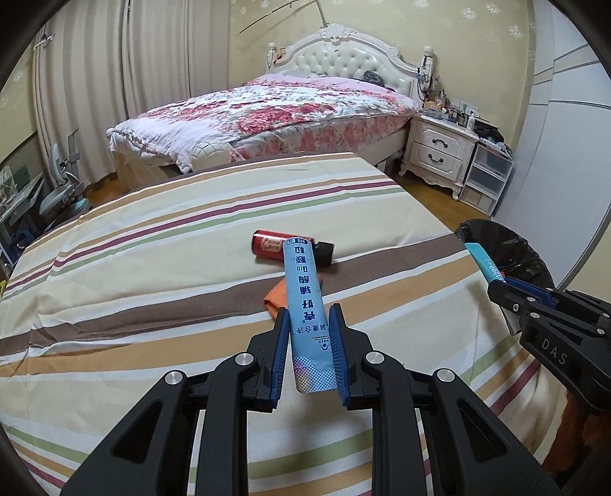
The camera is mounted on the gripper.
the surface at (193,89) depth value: 205.6 cm
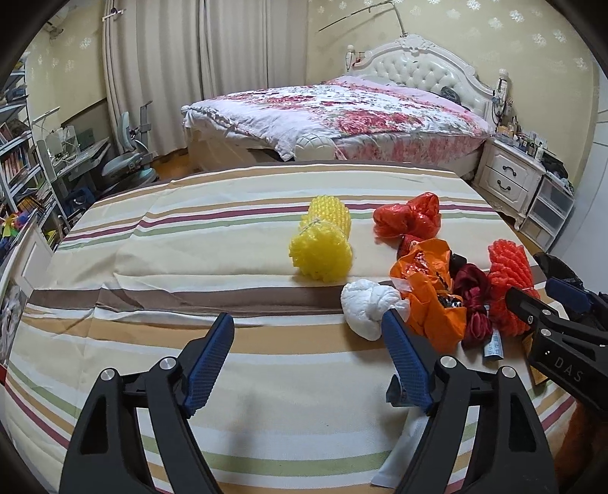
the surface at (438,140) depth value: 81.7 cm
